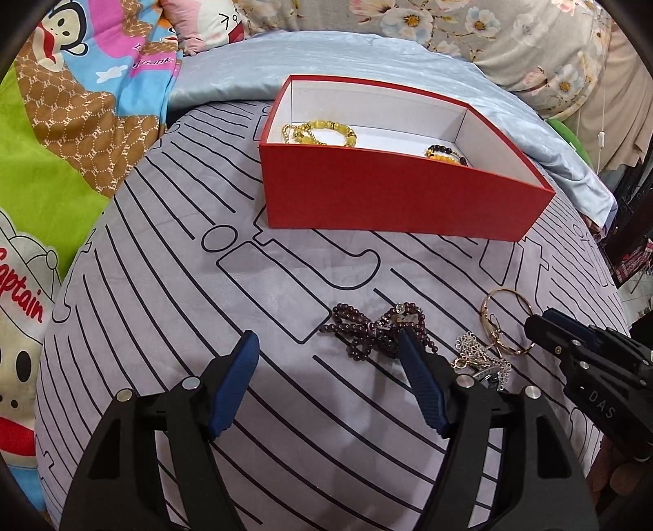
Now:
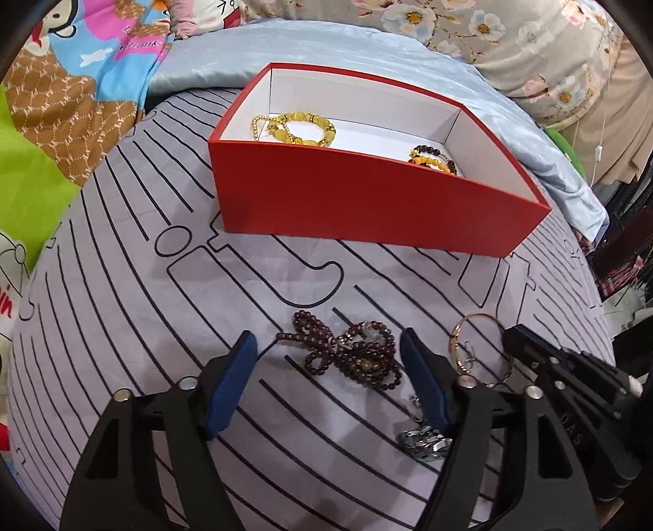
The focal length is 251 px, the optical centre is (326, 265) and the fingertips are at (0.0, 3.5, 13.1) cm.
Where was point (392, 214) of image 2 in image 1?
[418, 205]
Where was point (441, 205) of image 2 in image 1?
[460, 195]
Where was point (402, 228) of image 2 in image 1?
[425, 219]
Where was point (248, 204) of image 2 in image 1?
[290, 202]
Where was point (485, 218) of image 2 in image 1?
[498, 207]
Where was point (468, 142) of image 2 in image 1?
[477, 139]
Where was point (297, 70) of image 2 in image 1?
[315, 81]
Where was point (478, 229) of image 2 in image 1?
[492, 217]
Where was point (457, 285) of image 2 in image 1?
[478, 266]
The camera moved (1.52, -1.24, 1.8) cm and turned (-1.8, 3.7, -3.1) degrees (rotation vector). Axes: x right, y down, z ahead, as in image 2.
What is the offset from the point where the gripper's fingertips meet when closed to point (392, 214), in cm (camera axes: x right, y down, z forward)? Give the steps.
Match in image 1: (418, 205)
Lens distortion: too large to triangulate
Depth ≈ 13.9 cm
Right of the camera ≈ 3.8 cm
Down from the camera ≈ -2.9 cm
Offset = (right, down, depth) - fingertips = (3.8, -2.9, 13.9) - (0.0, 3.5, 13.1) = (3.8, -6.4, 0.8) cm
Would the fingertips close on that exact spot? no
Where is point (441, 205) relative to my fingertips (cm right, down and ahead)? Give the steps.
Match in image 1: (460, 195)
Lens distortion: too large to triangulate
Depth ≈ 13.1 cm
Right of the camera ≈ 6.6 cm
Down from the camera ≈ -3.4 cm
Offset = (right, down, depth) - fingertips = (6.6, -3.4, 13.1) - (0.0, 3.5, 13.1) = (6.6, -6.9, 0.0) cm
Would the fingertips close on that exact spot? no
